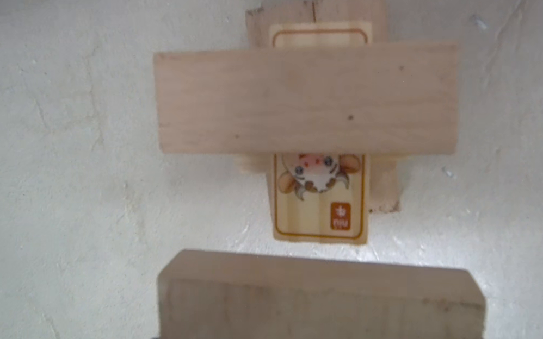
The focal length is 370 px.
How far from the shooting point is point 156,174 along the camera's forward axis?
6.66 inches

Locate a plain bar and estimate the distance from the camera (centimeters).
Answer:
(307, 100), 8.8 centimeters

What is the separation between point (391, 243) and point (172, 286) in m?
0.09

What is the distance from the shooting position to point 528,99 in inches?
4.91

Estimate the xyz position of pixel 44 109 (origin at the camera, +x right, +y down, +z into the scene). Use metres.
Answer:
(-0.100, -0.026, 0.177)

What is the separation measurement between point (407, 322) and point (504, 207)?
8.2 cm

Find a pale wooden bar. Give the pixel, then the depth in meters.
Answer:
(320, 314), 0.085 meters

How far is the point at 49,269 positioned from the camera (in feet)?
0.63

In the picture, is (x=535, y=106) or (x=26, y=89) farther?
(x=26, y=89)

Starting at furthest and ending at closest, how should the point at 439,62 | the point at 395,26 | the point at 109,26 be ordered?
the point at 109,26 → the point at 395,26 → the point at 439,62

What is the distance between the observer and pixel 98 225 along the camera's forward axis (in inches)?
7.15

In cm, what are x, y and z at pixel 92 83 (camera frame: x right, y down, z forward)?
(-7.6, -3.5, 16.9)

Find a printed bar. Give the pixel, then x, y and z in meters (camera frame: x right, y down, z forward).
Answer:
(320, 202), at (0.015, 0.009, 0.106)

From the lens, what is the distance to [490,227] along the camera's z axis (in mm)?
137

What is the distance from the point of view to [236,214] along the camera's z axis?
163 millimetres

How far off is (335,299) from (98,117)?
0.441 feet

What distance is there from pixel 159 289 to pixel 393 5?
11.7 centimetres

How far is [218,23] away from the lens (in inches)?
5.88

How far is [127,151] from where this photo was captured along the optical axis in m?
0.17

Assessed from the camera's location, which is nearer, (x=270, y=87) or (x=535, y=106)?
(x=270, y=87)
